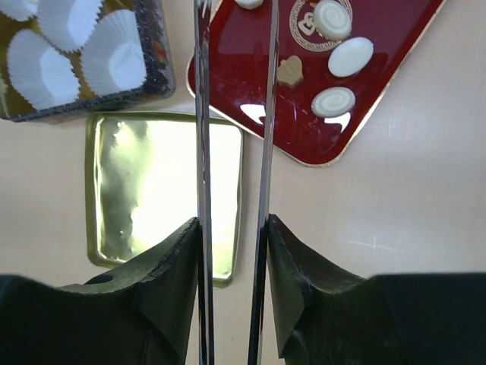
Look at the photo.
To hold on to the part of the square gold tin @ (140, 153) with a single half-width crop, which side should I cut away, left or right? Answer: right
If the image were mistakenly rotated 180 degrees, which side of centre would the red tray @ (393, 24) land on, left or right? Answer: left
